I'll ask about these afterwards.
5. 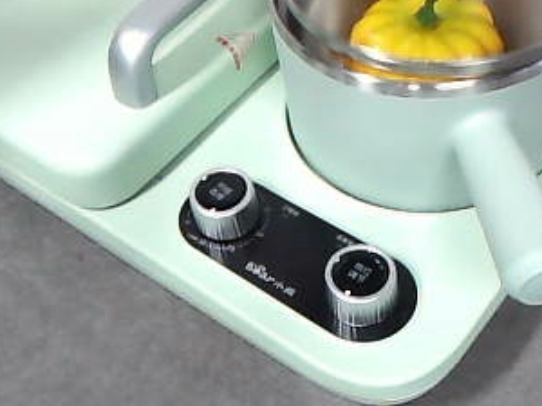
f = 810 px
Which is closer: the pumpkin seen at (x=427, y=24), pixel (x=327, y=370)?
pixel (x=327, y=370)
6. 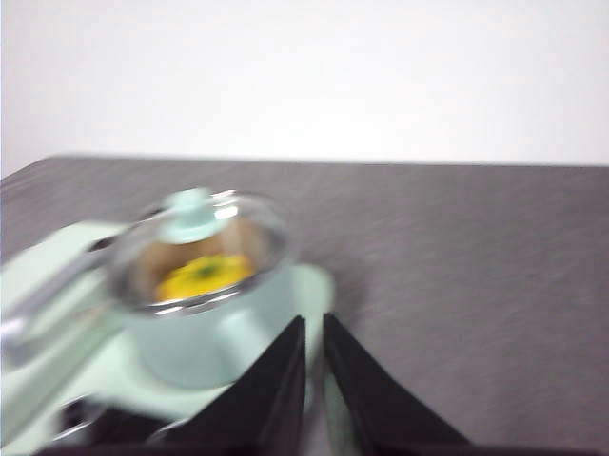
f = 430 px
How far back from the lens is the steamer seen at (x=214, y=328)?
0.306 metres
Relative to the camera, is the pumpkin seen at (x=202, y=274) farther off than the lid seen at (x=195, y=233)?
yes
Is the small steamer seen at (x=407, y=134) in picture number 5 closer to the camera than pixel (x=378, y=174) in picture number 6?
yes
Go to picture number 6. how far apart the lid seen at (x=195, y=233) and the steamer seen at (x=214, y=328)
0.074 metres
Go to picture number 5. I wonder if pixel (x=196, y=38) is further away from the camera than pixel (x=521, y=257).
yes
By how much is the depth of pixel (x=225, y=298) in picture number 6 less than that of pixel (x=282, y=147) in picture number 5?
0.145 metres
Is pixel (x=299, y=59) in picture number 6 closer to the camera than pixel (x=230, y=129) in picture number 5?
no
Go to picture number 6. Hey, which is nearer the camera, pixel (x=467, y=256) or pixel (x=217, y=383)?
pixel (x=217, y=383)
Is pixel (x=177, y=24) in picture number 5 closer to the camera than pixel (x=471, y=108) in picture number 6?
yes
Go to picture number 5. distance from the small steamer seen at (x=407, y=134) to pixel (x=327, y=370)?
0.111 metres
